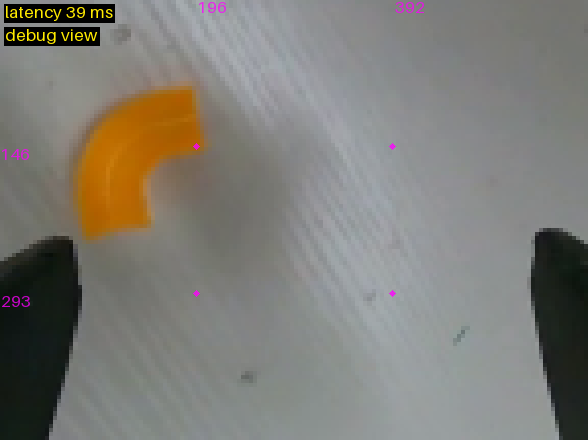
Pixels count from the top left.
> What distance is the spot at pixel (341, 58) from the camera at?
214 millimeters
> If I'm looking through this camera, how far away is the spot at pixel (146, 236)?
211 millimeters
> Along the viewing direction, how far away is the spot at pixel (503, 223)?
235 millimeters
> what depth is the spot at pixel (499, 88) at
227 millimeters
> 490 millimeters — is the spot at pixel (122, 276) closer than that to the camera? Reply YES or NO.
YES
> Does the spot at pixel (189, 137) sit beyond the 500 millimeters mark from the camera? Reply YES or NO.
NO
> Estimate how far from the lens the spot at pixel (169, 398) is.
221 millimeters
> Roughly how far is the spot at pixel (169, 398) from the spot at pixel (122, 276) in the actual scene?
34 millimeters
